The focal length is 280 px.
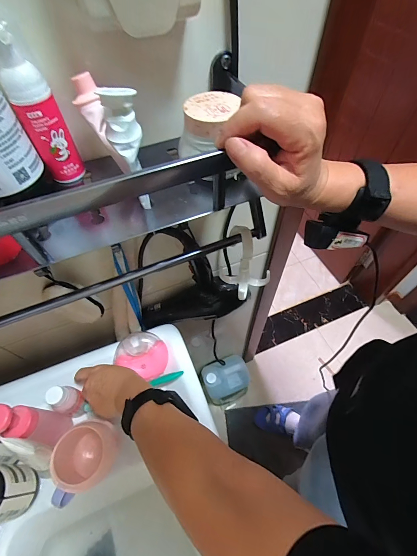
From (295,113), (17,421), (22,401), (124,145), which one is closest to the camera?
(295,113)

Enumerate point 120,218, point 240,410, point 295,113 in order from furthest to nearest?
point 240,410, point 120,218, point 295,113

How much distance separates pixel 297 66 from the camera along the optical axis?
1.401 feet

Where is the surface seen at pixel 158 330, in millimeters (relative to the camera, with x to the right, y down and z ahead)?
(-104, 110, 588)

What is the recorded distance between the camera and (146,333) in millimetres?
557

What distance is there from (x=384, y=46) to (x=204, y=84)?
1.048 metres

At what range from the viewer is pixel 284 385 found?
1.326m

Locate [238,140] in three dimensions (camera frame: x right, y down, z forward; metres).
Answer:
(0.022, -0.101, 0.206)

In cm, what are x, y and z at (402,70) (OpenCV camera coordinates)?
(71.5, -76.5, 104.0)

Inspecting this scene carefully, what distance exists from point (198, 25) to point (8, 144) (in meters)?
0.214

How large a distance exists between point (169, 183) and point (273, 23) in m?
0.280

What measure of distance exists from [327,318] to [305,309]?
4.65 inches

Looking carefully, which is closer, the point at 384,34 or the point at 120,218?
the point at 120,218

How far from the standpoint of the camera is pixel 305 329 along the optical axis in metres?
1.470

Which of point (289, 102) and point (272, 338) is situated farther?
point (272, 338)

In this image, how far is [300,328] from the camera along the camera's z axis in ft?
4.826

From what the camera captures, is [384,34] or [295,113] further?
[384,34]

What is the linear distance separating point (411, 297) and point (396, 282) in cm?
11.0

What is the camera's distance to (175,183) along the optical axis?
9.03 inches

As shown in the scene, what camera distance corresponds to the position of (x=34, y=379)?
1.773 ft

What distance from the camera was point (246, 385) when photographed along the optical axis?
112.4 cm

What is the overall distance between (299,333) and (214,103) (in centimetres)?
135.7

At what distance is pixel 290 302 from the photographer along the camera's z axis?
1.570 meters
